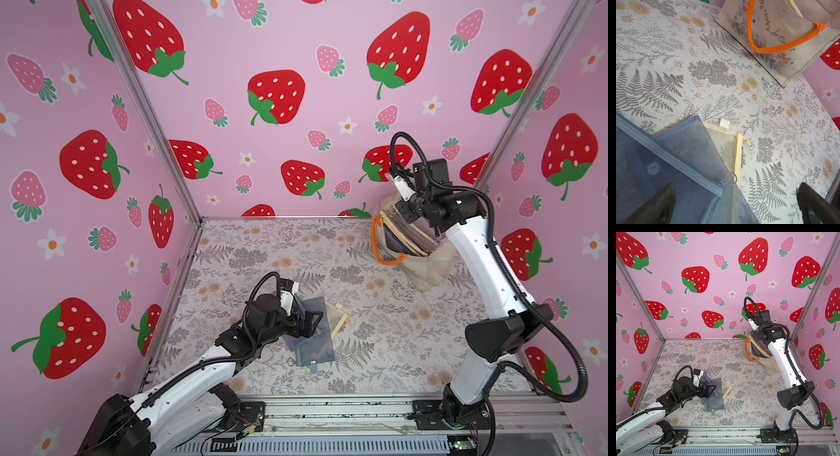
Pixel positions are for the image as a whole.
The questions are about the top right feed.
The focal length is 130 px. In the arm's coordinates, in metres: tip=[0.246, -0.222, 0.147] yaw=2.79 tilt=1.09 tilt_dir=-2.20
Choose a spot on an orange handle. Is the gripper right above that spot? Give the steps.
Orange handle: pixel (773, 49)
Where the gripper would land: (698, 193)
Gap right in the picture ≈ 0.125 m
Gap up in the picture ≈ 0.311 m
Picture right, in the arm's axes = (cos(yaw), sin(yaw)) = (cos(2.79), sin(2.79)) = (-0.939, 0.344)
Picture up, in the arm's axes = (-sin(yaw), cos(yaw)) = (-0.344, -0.939)
Move = gap right × picture right + gap up × picture up = 0.125 × (-0.939, 0.344) + 0.311 × (-0.344, -0.939) = (-0.224, -0.249) m
Target = tip + move = (0.246, -0.222) + (-0.224, -0.249) = (0.022, -0.471) m
Distance to move = √((-0.224)² + (-0.249)²) = 0.335 m
Lined up (within 0.02 m)? 0.335 ≥ 0.02, so no
